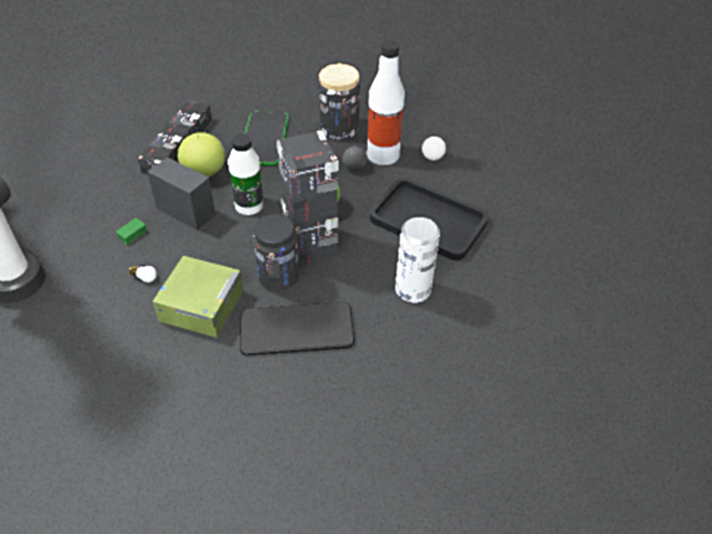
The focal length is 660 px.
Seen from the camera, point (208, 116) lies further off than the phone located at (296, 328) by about 31 centimetres.
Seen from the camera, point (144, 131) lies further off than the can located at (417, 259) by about 33 centimetres.
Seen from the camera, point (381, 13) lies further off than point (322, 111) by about 37 centimetres.
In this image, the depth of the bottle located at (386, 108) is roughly 111 centimetres.
